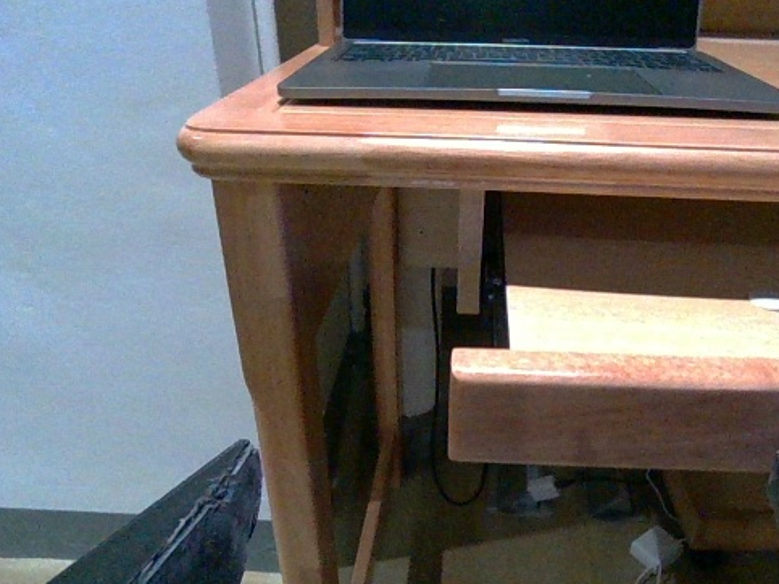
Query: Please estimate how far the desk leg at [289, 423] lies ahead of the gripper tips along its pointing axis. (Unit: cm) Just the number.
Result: 25.7
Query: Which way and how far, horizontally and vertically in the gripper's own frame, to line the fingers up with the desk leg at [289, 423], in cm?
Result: left: 11.8, then down: 19.0
